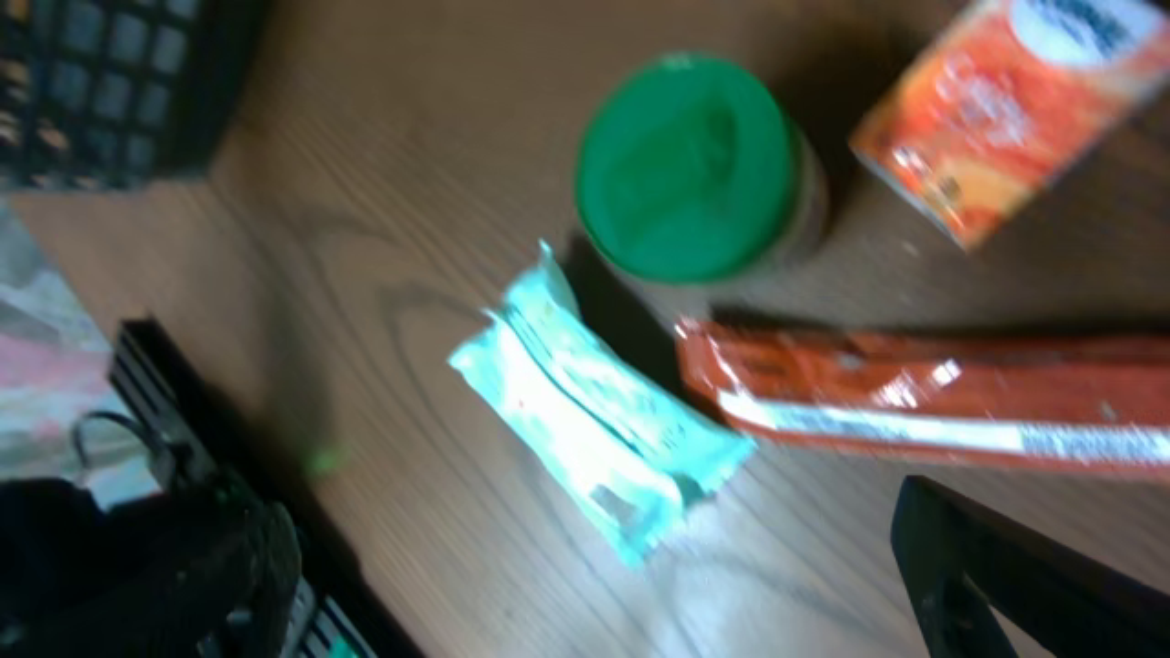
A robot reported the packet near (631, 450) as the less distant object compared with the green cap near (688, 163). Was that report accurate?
No.
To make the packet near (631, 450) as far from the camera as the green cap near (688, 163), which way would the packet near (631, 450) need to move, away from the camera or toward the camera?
Toward the camera.
